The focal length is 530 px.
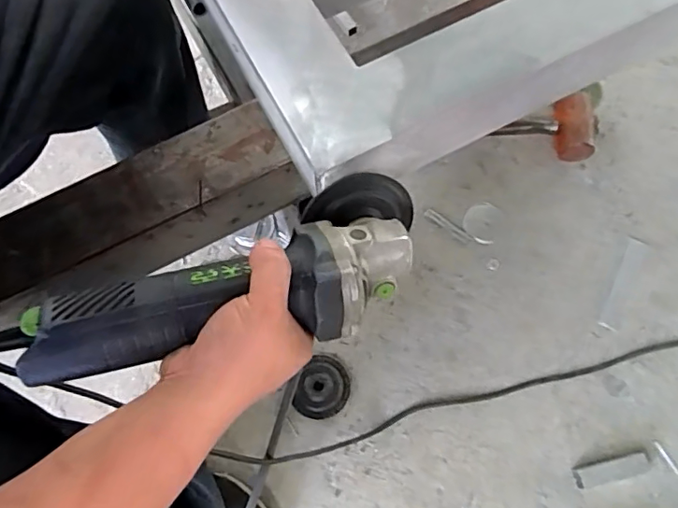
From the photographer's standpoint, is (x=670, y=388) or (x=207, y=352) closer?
(x=207, y=352)

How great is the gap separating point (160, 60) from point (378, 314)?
0.506 meters

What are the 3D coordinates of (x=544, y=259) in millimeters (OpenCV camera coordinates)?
(340, 9, 892)

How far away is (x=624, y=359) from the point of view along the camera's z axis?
0.833m

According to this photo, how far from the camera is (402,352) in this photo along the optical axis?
836 millimetres

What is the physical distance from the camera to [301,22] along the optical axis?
1.450ft

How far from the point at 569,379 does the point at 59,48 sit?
0.792 m

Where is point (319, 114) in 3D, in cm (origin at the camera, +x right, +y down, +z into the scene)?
(-1.5, -10.6, 40.1)

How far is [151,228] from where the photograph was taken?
45.3cm

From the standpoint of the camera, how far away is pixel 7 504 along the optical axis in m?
0.252

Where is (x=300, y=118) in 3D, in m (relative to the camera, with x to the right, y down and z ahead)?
(-0.029, -0.103, 0.398)

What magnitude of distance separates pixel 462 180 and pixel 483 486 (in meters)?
0.495

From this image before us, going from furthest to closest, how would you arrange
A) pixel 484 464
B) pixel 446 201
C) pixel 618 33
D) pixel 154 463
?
pixel 446 201 > pixel 484 464 > pixel 618 33 > pixel 154 463

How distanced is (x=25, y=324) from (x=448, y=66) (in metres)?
0.354

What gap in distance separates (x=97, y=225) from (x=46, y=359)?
0.172 meters

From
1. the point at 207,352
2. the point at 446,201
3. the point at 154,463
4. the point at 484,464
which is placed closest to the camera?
the point at 154,463

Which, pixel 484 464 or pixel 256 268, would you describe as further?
pixel 484 464

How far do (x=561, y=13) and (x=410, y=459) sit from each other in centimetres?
61.2

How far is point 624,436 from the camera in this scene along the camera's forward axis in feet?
2.626

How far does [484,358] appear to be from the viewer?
837 millimetres

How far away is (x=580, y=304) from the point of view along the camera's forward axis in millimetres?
864

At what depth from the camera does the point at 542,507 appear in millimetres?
761
